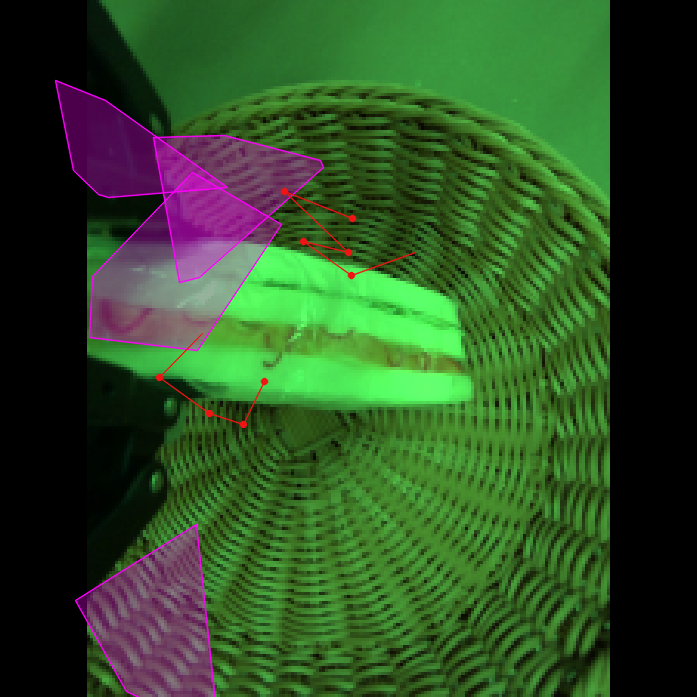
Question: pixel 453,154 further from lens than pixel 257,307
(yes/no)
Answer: Yes

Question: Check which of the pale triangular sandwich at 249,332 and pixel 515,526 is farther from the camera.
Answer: Pixel 515,526 lies farther out.

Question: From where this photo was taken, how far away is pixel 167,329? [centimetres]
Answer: Depth: 12.4 cm.

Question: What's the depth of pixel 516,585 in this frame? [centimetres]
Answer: Roughly 17.4 cm from the viewpoint.

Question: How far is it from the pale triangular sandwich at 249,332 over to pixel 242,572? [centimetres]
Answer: They're about 13.3 cm apart.

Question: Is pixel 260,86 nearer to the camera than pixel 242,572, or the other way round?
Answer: Pixel 242,572, I think.

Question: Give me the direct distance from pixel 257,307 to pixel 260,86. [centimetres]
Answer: Roughly 19.6 cm.

